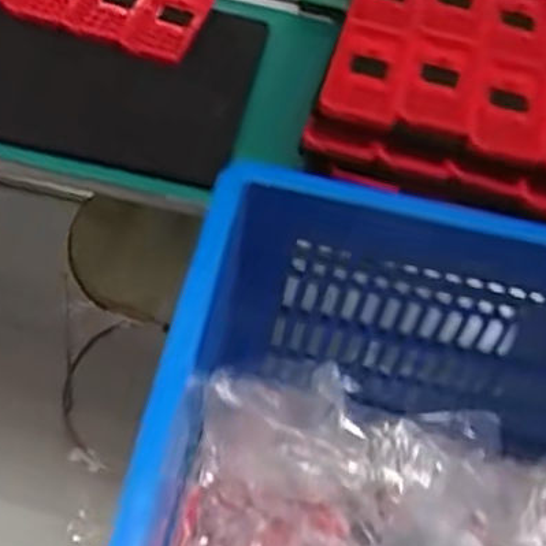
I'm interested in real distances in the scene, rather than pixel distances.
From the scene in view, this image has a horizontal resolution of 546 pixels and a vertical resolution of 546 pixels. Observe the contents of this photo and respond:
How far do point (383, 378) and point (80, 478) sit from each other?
26.57 inches

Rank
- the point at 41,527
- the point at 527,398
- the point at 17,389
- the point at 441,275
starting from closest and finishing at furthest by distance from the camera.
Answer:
the point at 441,275 → the point at 527,398 → the point at 41,527 → the point at 17,389

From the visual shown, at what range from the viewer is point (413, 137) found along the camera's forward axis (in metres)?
0.661

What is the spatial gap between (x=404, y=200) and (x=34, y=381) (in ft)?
3.026

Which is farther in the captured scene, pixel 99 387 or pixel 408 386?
pixel 99 387

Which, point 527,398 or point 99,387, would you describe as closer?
point 527,398

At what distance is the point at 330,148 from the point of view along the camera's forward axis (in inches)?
26.52

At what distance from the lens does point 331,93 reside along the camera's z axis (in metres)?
0.683

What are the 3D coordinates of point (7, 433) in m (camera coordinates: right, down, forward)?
(-0.455, 0.274, 1.278)

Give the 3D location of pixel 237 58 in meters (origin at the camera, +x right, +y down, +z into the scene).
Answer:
(-0.040, -0.234, 0.851)

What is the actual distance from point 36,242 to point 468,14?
892 millimetres

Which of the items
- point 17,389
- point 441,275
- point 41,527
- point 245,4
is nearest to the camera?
point 441,275

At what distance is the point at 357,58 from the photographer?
0.711m

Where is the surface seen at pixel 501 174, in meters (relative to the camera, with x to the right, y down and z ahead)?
(0.190, -0.082, 0.663)

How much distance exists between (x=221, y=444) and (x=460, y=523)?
24.8 centimetres

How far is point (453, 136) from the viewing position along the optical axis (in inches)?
25.97

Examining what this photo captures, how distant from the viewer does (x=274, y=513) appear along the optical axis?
736mm

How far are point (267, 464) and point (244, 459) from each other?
1.10 inches

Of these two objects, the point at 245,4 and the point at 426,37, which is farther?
the point at 245,4

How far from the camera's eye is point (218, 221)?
0.669m

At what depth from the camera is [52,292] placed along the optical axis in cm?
137.8

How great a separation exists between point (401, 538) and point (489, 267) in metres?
0.295

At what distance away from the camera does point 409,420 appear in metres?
0.797
